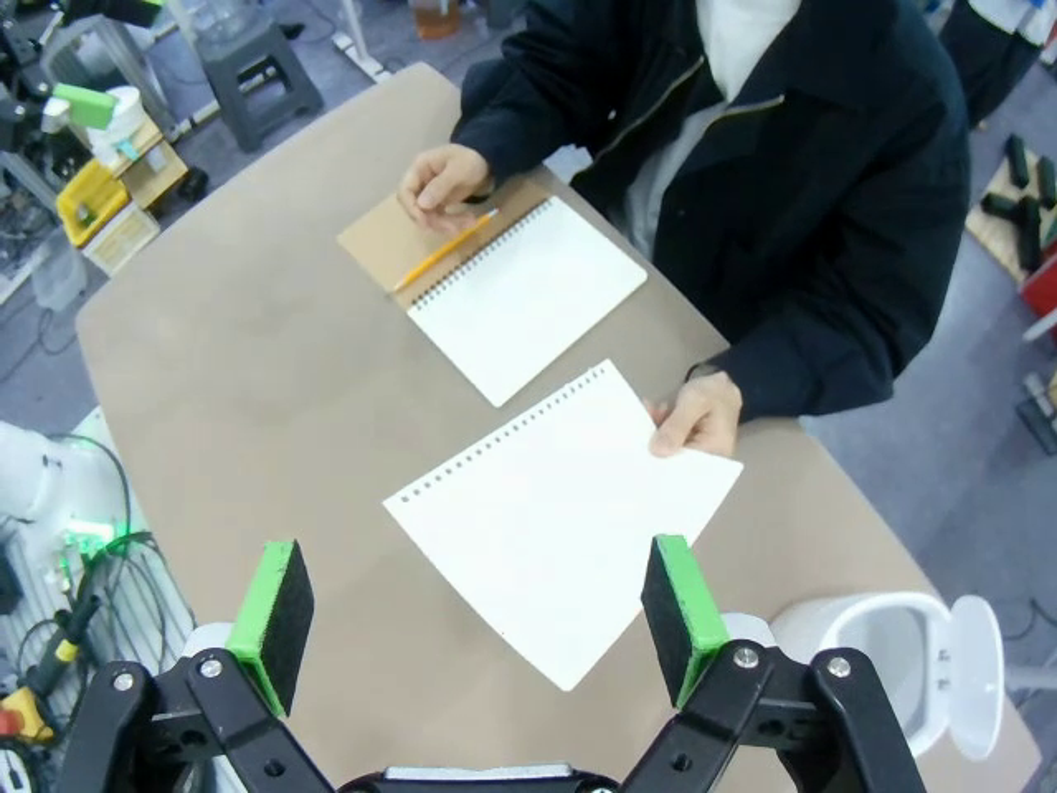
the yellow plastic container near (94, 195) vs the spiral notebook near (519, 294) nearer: spiral notebook
